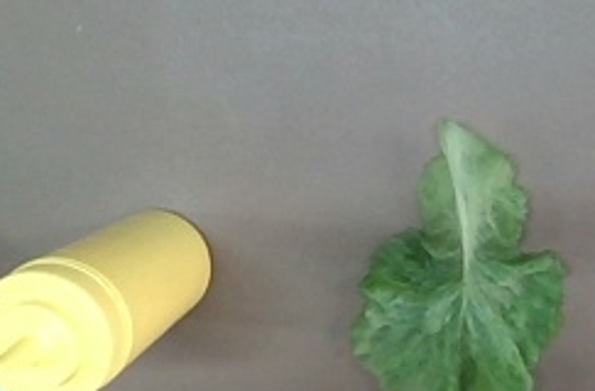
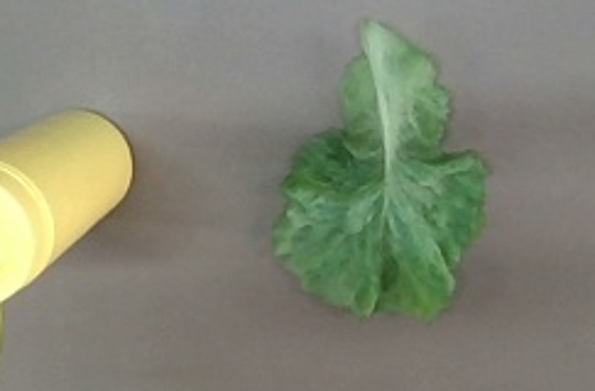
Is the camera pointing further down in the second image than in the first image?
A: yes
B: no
A
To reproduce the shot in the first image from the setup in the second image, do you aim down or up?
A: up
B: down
A
